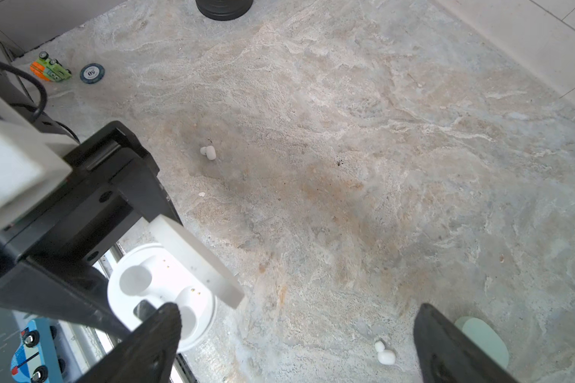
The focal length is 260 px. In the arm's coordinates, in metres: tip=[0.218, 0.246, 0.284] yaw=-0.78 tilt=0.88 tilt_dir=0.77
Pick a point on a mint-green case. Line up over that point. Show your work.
Mint-green case: pixel (487, 337)
Where the gripper would land: (289, 296)
Offset right in the image ≈ 0.258 m
Offset up in the image ≈ -0.043 m
Image right, in the arm's axes = (cos(yaw), sin(yaw)) = (cos(-0.78), sin(-0.78)) = (0.711, -0.703)
Image up, in the arm's axes = (-sin(yaw), cos(yaw)) = (0.703, 0.711)
Move = offset right · image right + offset up · image up = 0.258 · (0.711, -0.703) + (-0.043) · (0.703, 0.711) = (0.153, -0.212) m
New position = tip + move = (0.218, 0.246) + (0.153, -0.212) = (0.371, 0.034) m
Distance to move = √(0.153² + (-0.212)²) = 0.261 m
Already lined up (within 0.02 m)? 0.261 ≥ 0.02, so no
